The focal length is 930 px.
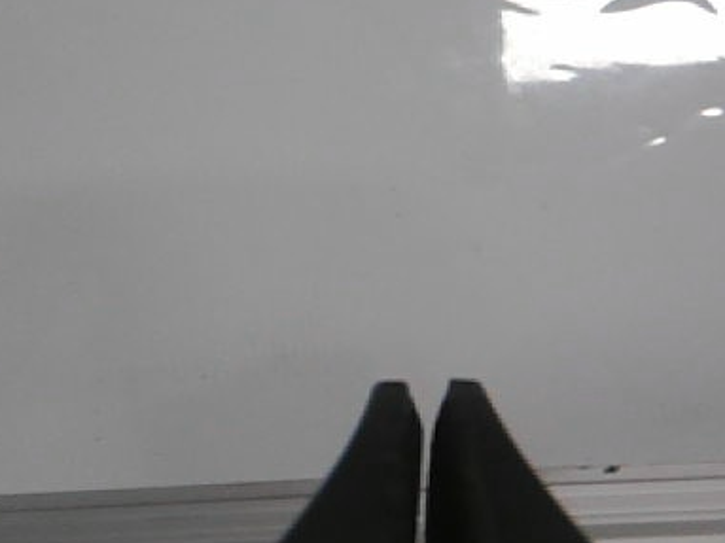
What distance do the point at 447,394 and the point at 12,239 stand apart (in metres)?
0.107

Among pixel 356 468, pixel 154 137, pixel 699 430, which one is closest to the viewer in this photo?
pixel 356 468

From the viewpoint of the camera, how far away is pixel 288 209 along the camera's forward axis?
18.0 centimetres

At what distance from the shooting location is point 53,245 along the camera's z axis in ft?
0.595

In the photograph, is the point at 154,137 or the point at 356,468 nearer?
the point at 356,468

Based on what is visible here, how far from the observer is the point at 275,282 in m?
0.178

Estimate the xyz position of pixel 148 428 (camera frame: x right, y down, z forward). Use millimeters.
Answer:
(-38, 28, 172)

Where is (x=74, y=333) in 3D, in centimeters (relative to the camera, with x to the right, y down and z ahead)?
(-5.3, 1.1, 17.8)

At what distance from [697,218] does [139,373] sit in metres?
0.108

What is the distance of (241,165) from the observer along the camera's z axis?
181mm

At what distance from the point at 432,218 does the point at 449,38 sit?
37 mm

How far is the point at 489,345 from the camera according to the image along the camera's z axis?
0.563 ft

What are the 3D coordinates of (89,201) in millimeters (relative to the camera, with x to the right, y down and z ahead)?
(-52, -14, 182)

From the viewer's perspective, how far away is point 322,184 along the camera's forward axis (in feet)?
0.591

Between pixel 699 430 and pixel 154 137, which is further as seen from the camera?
pixel 154 137

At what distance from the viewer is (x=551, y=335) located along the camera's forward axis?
0.171 meters

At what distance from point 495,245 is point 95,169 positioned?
7.8 centimetres

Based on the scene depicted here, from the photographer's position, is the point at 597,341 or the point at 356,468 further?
the point at 597,341

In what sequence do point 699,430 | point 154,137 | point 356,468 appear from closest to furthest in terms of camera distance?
point 356,468
point 699,430
point 154,137

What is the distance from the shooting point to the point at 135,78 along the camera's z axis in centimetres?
18.4

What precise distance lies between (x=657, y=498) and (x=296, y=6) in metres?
0.113

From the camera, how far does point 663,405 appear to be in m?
0.165
